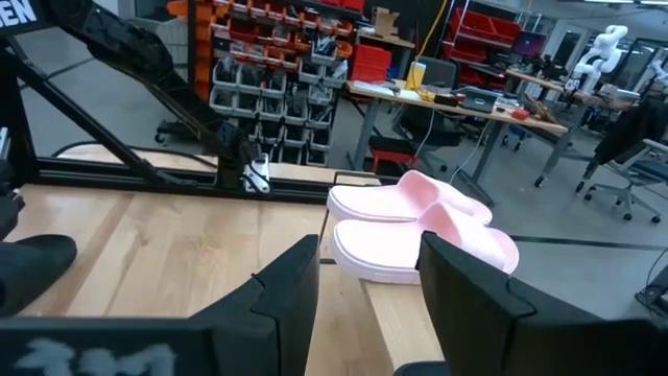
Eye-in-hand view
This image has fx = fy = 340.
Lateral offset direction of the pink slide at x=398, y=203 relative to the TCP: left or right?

right

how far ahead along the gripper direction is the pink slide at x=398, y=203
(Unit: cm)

34.1

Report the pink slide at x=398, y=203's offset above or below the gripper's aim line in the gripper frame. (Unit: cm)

12.8 down

